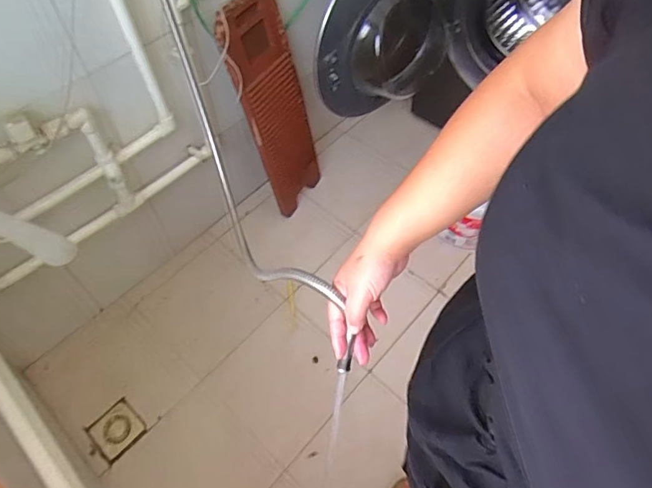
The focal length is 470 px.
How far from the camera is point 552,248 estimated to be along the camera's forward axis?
0.619 feet

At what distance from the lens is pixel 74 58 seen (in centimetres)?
89.0

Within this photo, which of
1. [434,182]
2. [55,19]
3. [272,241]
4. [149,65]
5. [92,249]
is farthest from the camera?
[272,241]

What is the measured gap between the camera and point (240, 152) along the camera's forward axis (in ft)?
4.326

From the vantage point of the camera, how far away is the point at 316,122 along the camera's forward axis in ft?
5.127

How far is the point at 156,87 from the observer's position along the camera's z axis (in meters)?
0.992

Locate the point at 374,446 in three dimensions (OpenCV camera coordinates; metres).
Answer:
(0.114, 0.473, 1.126)

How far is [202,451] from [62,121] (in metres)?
0.771

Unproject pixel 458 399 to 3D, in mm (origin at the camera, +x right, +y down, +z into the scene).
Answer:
(92, 108, 334)

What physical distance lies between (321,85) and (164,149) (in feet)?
1.400

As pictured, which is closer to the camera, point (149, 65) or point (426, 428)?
point (426, 428)

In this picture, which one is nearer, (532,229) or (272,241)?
(532,229)

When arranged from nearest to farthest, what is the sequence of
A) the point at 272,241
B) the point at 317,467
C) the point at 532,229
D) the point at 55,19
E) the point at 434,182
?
the point at 532,229 → the point at 434,182 → the point at 55,19 → the point at 317,467 → the point at 272,241

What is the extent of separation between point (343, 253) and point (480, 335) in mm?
1059

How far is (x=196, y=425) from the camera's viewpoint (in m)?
1.122

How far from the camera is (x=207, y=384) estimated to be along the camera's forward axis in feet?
3.890

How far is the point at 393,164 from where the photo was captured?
148.0cm

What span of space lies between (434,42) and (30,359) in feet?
4.520

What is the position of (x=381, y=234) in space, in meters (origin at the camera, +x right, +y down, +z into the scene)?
(0.055, -0.010, 0.468)

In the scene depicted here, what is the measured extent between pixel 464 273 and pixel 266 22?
843 millimetres

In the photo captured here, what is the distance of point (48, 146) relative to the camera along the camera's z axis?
2.824ft

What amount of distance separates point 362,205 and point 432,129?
1.688 feet
